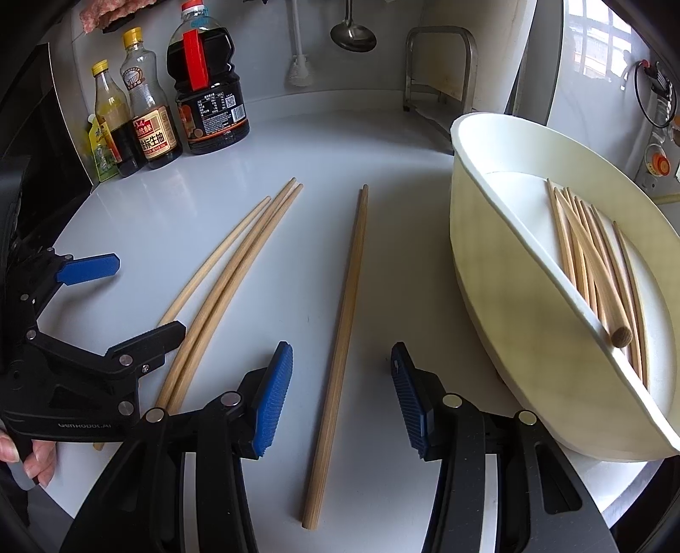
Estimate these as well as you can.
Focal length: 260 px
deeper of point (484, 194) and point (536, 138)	Point (536, 138)
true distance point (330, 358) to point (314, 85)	18 inches
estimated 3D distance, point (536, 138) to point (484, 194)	8 inches
